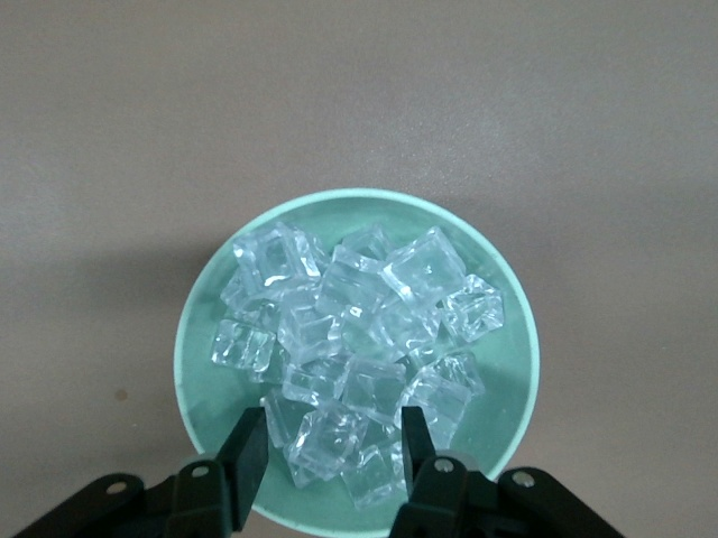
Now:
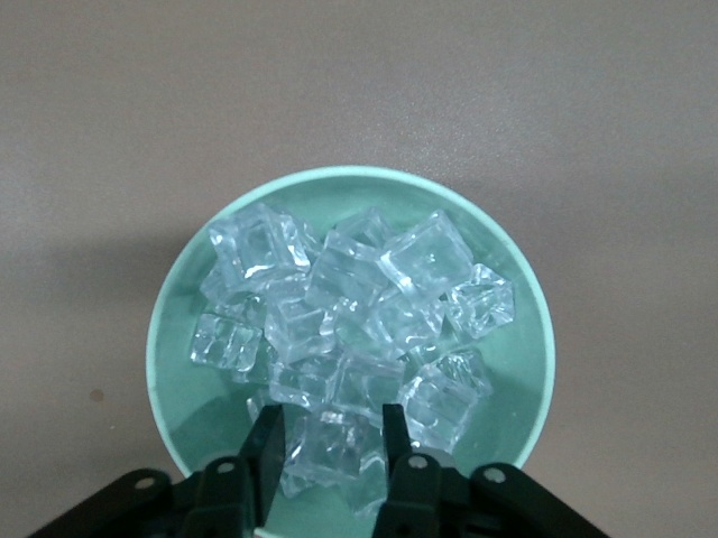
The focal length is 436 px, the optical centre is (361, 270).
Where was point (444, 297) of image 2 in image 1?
[440, 304]
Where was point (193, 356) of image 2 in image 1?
[214, 358]
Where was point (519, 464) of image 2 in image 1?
[508, 458]
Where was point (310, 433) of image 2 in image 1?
[314, 429]
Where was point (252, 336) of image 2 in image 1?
[267, 340]
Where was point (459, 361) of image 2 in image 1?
[454, 363]
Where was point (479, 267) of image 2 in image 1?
[472, 277]
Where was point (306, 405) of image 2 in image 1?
[315, 403]
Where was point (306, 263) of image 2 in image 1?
[317, 274]
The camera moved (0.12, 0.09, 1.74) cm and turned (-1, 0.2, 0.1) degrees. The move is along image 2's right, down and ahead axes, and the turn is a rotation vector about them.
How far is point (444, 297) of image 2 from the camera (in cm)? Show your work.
Same point in image 1: (440, 304)
Lens distortion: small
With the camera's turn undone = (440, 304) rotated by (1, -0.2, -0.1) degrees = (438, 296)
Shift in x = 438 - 444 = -6 px, too small to triangulate
Depth: about 15.5 cm
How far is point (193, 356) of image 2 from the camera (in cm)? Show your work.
Same point in image 1: (214, 358)
Lens distortion: small
With the camera's turn undone = (214, 358) rotated by (1, -0.2, -0.1) degrees = (213, 350)
Shift in x = 213 - 193 = 20 px
Pixels from centre = 213 - 361 = -148 px
Depth = (focal length * move right - pixels from centre * move ahead) / shift = (436 * 0.12 - (-148) * 1.74) / 20 = (52.32 - (-257.52)) / 20 = 309.84 / 20 = 15.5 cm
